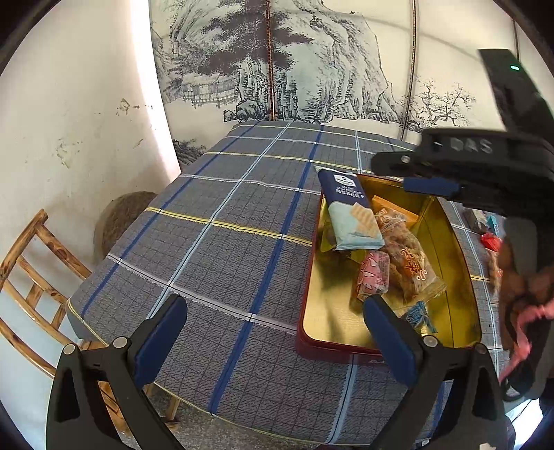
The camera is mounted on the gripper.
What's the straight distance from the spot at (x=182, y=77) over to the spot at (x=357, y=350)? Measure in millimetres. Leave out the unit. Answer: 955
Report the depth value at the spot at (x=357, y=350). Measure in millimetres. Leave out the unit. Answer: 123
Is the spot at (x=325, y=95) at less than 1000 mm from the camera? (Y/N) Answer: Y
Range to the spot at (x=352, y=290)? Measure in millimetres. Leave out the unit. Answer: 211
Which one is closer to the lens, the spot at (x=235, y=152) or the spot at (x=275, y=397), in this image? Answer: spot at (x=275, y=397)
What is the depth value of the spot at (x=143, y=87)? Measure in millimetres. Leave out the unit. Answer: 635
